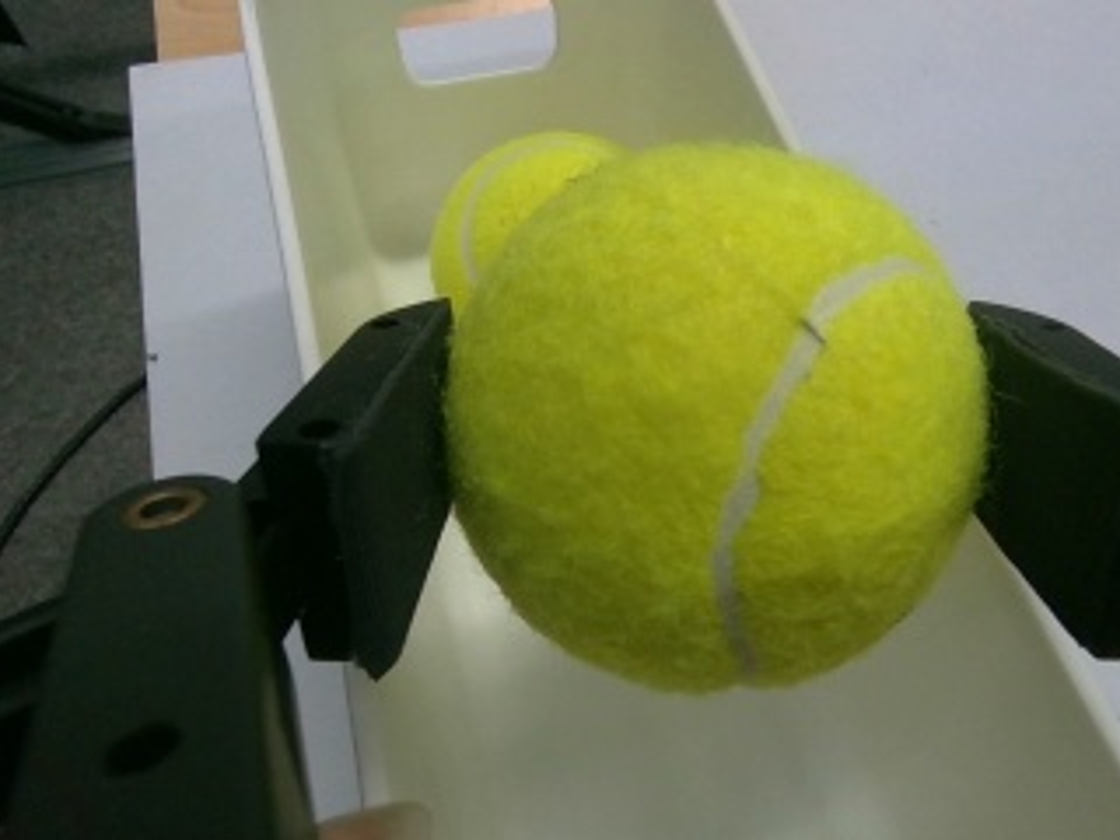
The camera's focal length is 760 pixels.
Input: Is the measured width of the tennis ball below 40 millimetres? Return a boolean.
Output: false
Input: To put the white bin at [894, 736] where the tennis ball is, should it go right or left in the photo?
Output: left
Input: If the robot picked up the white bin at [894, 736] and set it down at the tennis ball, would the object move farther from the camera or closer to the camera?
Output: closer
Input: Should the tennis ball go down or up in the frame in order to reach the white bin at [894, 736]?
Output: down
